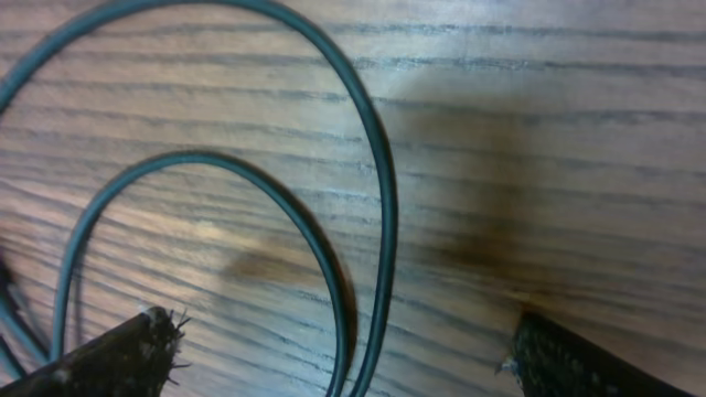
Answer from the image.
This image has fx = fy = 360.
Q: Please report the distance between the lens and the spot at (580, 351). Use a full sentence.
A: From where the picture was taken, the spot at (580, 351) is about 70 mm away.
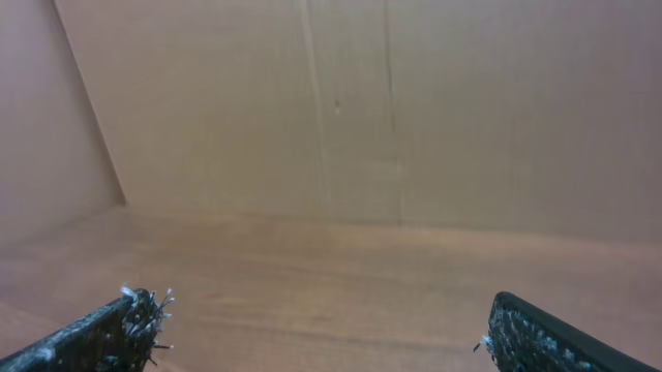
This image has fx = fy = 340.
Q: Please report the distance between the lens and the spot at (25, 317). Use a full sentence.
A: From where the picture was taken, the spot at (25, 317) is about 534 mm away.
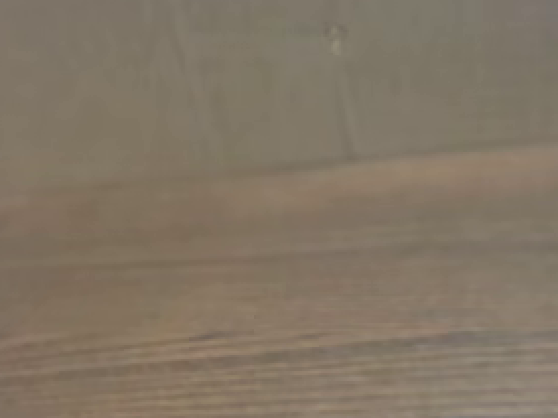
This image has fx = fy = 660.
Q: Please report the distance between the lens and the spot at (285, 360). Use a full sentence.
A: From where the picture was taken, the spot at (285, 360) is about 386 mm away.
